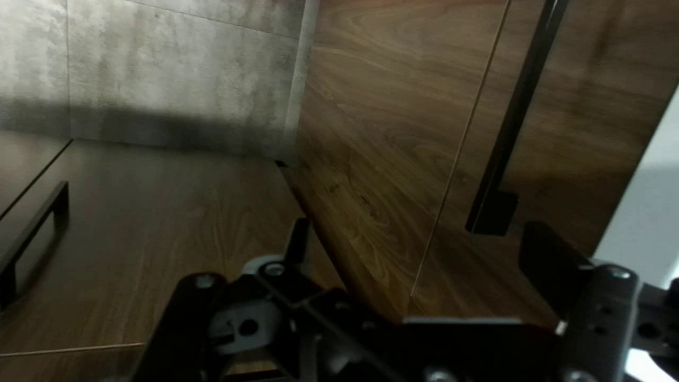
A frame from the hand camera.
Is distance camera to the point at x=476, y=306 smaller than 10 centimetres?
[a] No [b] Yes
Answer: a
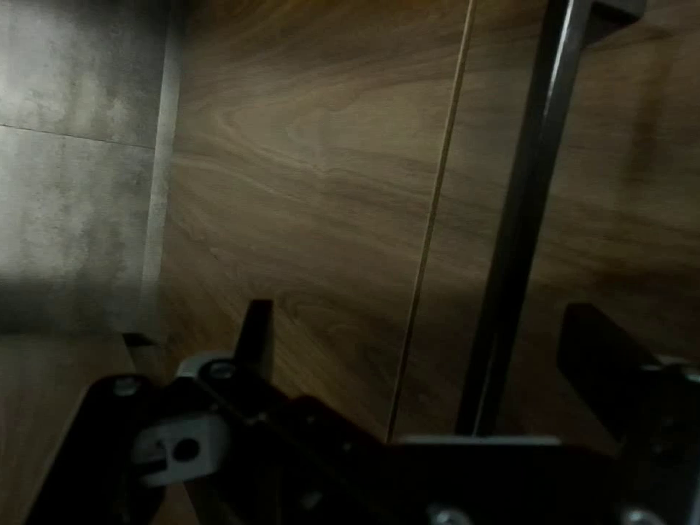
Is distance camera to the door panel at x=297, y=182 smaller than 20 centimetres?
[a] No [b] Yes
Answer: a
